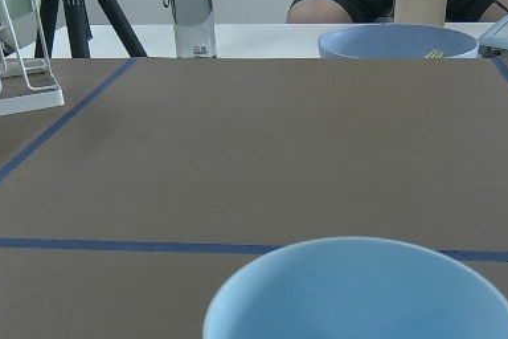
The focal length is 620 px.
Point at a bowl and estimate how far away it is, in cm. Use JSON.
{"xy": [373, 39], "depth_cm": 83.7}
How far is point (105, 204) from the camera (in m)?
0.396
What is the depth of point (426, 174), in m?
0.422
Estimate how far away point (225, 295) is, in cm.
16.3
